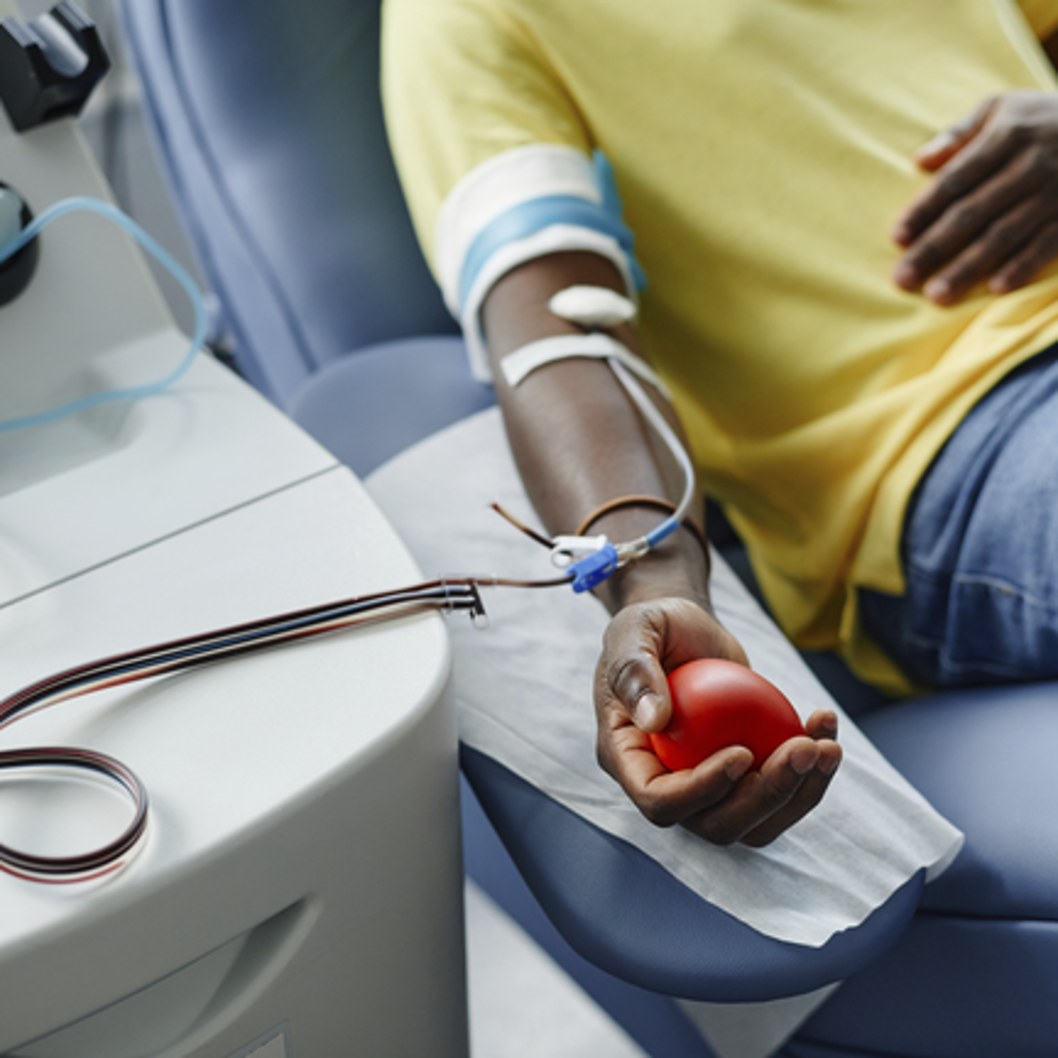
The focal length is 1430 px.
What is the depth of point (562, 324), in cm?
85.8
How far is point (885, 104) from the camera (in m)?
0.973
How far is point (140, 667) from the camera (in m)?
0.618
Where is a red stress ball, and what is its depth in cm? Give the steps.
Pixel: (723, 713)
Opposite edges: (650, 735), (797, 711)
Apparent span = sqrt((797 - 650)**2 + (735 - 711)**2) = 149 px
Physical span ~ 6.6 cm
Depth = focal length * physical span / apparent span = 1430 * 6.6 / 149 = 63.3 cm
